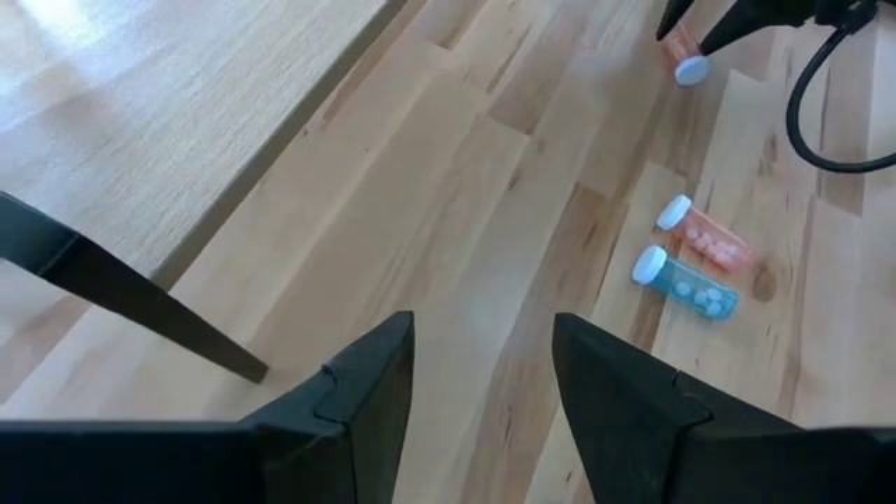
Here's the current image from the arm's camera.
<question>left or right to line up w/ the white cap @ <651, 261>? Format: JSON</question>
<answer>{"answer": "right"}</answer>
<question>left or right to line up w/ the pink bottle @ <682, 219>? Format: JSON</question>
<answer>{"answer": "right"}</answer>
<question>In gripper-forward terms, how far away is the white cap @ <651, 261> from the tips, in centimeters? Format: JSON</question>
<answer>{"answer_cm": 18.0}</answer>
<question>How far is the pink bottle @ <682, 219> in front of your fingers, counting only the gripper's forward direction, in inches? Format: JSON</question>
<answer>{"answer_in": 8.3}</answer>
